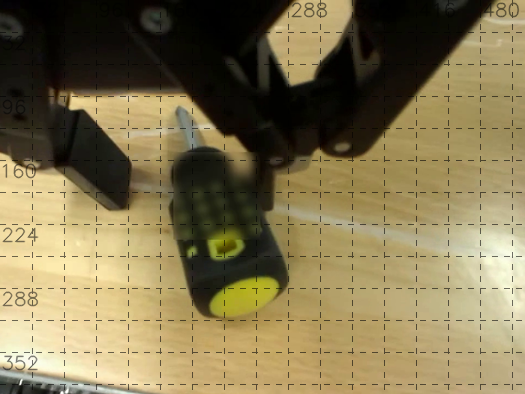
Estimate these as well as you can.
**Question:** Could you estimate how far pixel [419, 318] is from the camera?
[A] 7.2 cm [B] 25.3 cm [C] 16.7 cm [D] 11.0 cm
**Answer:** [C]

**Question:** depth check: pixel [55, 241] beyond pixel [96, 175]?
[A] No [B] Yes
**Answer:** [B]

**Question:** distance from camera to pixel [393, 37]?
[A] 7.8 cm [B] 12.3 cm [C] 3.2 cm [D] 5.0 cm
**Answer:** [A]

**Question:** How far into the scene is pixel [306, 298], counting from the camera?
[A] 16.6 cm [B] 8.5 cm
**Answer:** [A]

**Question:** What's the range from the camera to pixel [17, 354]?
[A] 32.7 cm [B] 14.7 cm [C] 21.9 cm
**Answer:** [B]

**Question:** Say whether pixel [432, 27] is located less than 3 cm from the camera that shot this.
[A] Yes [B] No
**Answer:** [B]

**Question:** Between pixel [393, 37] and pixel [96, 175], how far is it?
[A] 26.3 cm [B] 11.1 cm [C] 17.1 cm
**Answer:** [B]

